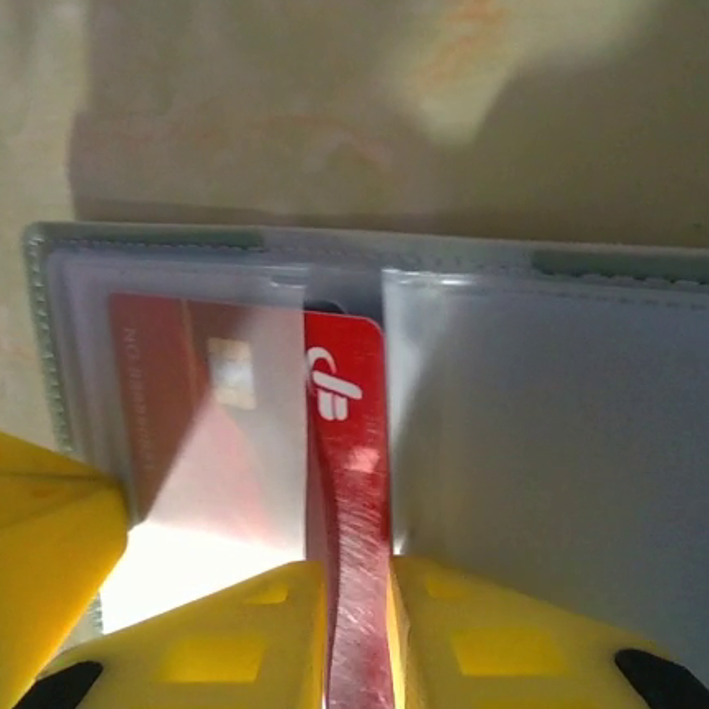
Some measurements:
### How far to the left or right of where the gripper is pointing is the red card near 344,420? [centimeters]
left by 0.2cm

### what's the forward distance to the red card near 344,420 from the fingertips along the gripper's pointing direction
[centimeters]
1.0cm

### In the wrist cam, what up/down offset separates the end effector's pointing axis from the red card near 344,420? [centimeters]
up by 2.3cm

